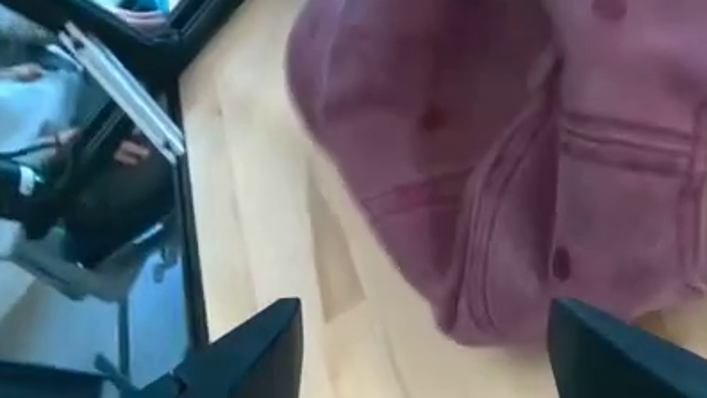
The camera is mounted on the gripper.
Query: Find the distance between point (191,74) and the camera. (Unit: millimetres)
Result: 602 millimetres
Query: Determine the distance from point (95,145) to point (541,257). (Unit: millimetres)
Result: 596 millimetres
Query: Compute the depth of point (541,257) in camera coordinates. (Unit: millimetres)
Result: 206 millimetres
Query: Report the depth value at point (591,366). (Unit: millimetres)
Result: 86 millimetres
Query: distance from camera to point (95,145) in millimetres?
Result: 672 millimetres
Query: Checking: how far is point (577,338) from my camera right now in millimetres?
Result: 91 millimetres
